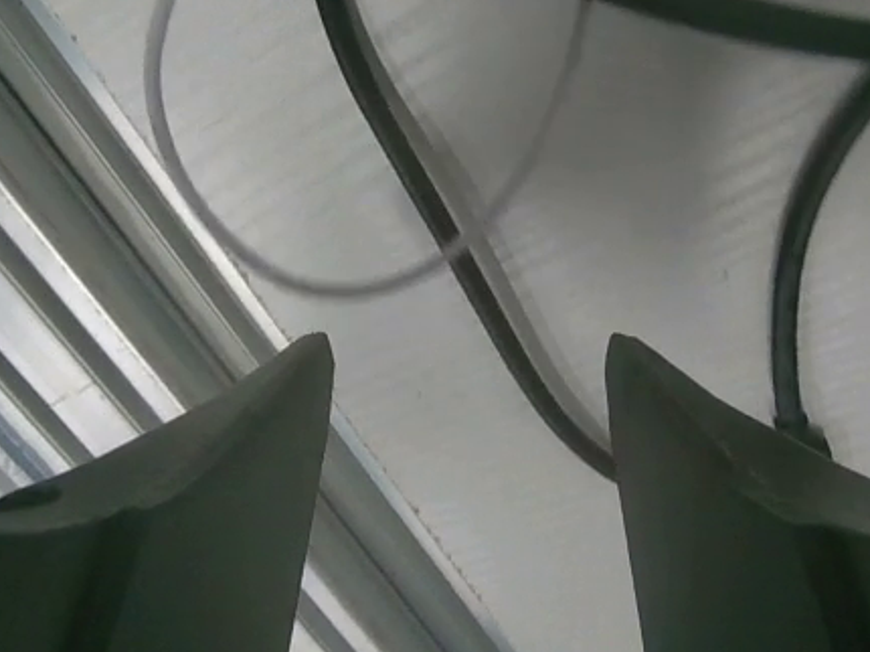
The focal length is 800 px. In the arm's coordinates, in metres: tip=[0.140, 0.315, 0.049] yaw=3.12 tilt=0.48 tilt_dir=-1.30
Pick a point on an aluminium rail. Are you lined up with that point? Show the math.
Aluminium rail: at (65, 252)
Spot straight below the gripper: (501, 269)
Error right in the picture ≈ -0.112 m
Error up in the picture ≈ -0.001 m
Picture right, in the arm's axes = (cos(yaw), sin(yaw)) = (cos(3.12), sin(3.12)) = (-1.000, 0.022)
Picture up, in the arm's axes = (-sin(yaw), cos(yaw)) = (-0.022, -1.000)
Move = error right · picture right + error up · picture up = -0.112 · (-1.000, 0.022) + (-0.001) · (-0.022, -1.000) = (0.112, -0.001) m
New position = tip + move = (0.140, 0.315) + (0.112, -0.001) = (0.252, 0.314) m
Distance to move = √(0.112² + (-0.001)²) = 0.112 m
Lined up (within 0.02 m)? 0.112 ≥ 0.02, so no
